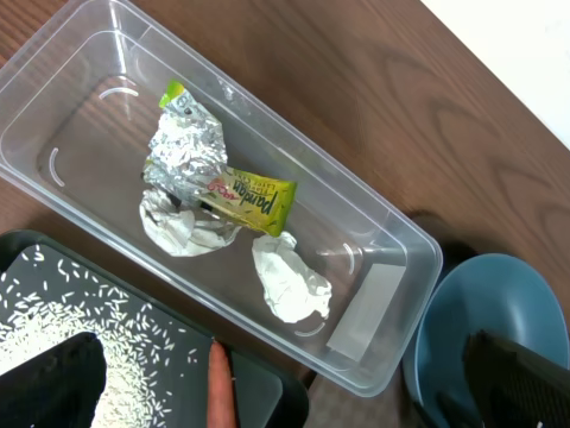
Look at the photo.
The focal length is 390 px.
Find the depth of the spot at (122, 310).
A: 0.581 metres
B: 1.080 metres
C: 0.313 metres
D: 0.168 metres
C
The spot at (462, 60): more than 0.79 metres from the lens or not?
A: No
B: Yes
A
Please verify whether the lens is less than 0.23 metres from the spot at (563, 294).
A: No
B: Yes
A
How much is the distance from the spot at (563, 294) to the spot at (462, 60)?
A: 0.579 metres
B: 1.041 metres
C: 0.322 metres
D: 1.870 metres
C
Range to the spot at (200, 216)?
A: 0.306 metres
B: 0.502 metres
A
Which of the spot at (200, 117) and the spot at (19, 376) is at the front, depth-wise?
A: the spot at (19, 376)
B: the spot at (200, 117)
A
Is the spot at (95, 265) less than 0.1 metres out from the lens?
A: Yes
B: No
B
